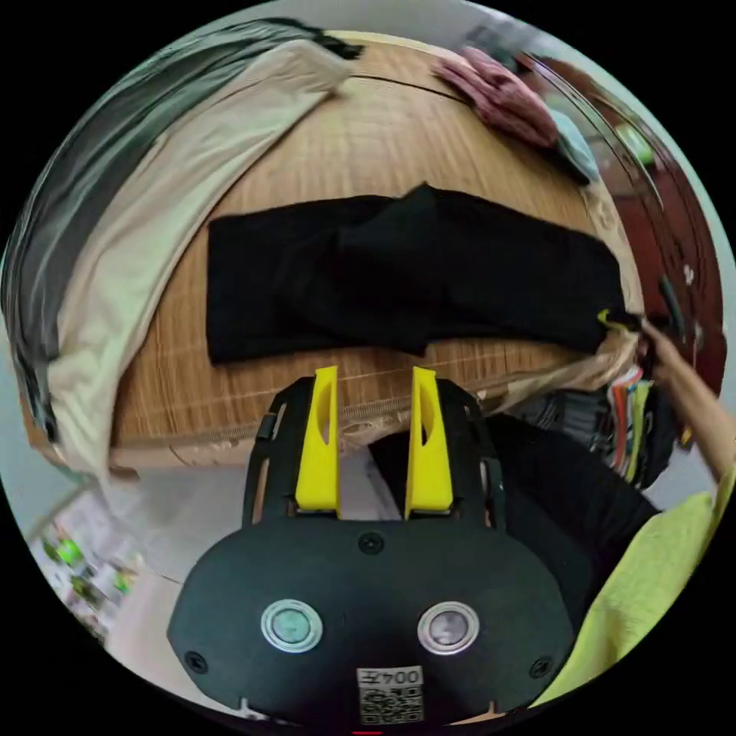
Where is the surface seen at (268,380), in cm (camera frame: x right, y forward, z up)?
(-11.1, 22.0, -0.6)

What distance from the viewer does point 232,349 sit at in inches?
8.35

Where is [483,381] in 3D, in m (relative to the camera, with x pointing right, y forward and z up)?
(0.145, 0.256, -0.008)

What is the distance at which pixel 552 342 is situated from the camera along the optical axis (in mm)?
271

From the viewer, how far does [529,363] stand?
0.270 meters

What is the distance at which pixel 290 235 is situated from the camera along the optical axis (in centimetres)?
19.9

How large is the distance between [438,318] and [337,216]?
165 millimetres

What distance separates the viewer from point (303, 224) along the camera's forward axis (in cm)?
19.9

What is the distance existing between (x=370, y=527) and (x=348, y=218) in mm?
268

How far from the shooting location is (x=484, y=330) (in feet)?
0.801

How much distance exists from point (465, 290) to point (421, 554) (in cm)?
26.6

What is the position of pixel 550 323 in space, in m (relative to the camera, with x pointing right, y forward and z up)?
(0.281, 0.263, 0.080)

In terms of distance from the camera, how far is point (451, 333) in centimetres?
23.7

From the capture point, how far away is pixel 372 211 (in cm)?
20.8

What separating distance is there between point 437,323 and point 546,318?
0.657 feet

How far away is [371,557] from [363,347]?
7.91 inches

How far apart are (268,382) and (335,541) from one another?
0.205 m

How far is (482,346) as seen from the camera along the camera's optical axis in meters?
0.251
